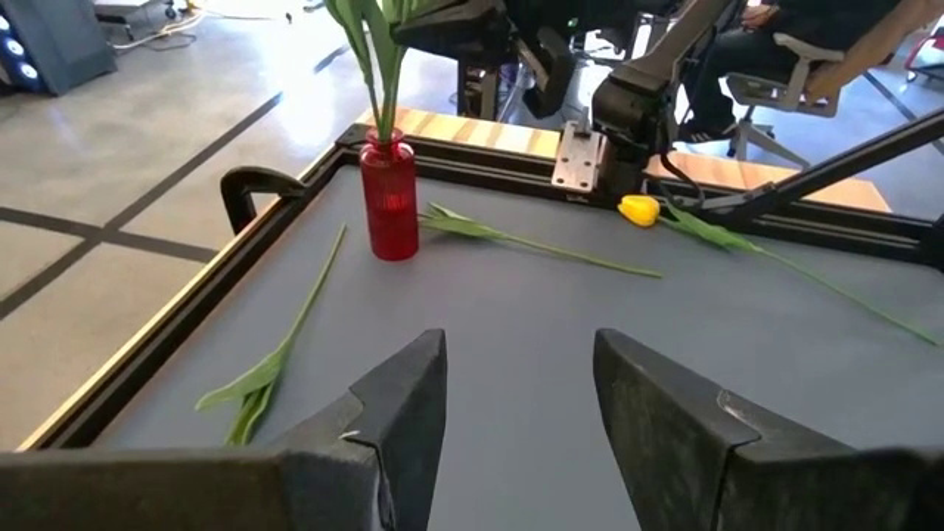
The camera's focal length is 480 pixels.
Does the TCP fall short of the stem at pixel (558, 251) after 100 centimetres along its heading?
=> No
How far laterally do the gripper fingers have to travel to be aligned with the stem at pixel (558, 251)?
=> Right by 7.7 centimetres
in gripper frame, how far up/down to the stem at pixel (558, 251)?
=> Down by 10.4 centimetres
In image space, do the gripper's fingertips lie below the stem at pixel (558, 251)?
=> Yes
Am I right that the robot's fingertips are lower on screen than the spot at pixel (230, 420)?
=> No
